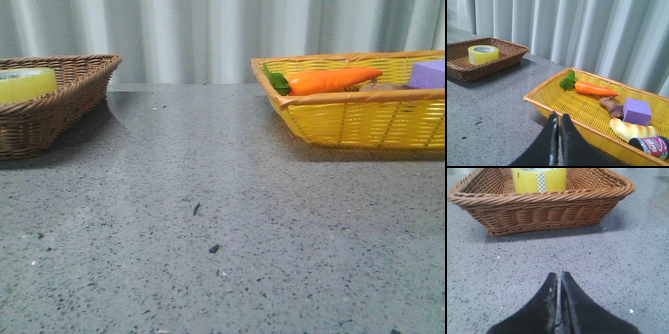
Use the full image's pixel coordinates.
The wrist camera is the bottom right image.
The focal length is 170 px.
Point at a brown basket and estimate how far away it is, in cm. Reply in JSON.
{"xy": [550, 209], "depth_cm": 21.5}
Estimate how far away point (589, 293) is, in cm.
16.7
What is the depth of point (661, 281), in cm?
17.9
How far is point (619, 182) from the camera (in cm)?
25.5
